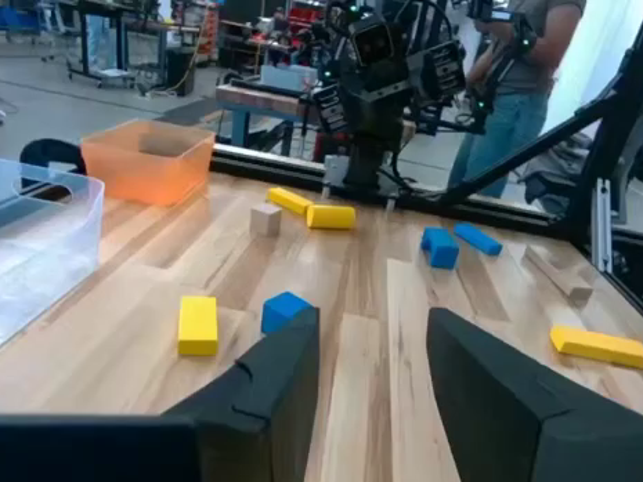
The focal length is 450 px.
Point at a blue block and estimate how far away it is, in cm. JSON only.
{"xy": [286, 304], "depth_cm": 37.2}
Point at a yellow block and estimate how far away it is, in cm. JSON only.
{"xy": [578, 343], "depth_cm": 42.9}
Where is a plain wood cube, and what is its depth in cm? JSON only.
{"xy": [264, 213], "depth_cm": 54.4}
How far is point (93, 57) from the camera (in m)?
4.885
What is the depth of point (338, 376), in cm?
34.9
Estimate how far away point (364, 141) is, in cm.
71.4
